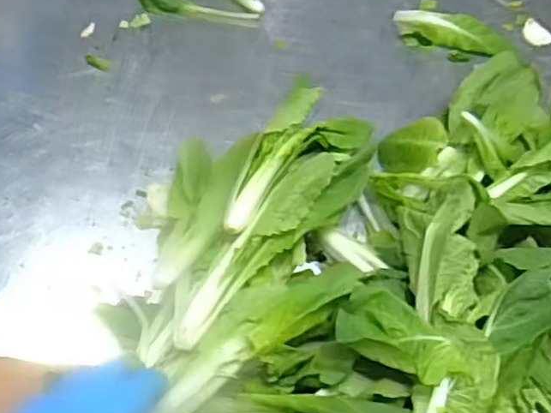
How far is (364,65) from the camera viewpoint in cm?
62.5

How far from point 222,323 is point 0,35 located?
1.223 feet

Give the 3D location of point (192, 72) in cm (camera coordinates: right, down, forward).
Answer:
(-8.0, -12.9, 59.4)

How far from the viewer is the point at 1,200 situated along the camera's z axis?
1.644 ft

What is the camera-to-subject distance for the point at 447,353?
40.5 centimetres

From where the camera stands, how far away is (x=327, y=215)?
49.5 cm

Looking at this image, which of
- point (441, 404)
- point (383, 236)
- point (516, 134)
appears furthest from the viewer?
point (516, 134)

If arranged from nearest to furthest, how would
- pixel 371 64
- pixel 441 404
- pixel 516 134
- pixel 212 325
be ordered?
pixel 441 404 < pixel 212 325 < pixel 516 134 < pixel 371 64

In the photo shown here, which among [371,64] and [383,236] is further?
[371,64]

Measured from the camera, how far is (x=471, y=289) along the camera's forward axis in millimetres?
443

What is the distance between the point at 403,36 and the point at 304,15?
10.1 centimetres

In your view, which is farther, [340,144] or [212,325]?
[340,144]

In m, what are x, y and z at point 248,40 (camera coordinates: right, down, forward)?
(-0.028, -0.165, 0.622)

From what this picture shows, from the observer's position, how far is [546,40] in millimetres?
667

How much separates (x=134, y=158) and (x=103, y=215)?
0.062 m

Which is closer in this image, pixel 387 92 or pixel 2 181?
pixel 2 181

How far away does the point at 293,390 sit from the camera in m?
0.426

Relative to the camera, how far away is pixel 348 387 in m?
0.427

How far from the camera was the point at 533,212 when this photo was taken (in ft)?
1.582

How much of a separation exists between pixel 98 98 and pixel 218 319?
0.250 m

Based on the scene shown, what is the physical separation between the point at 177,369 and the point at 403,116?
0.322 meters

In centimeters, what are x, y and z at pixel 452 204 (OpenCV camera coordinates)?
(12.4, -0.1, 45.5)

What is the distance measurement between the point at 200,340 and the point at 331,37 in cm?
35.0
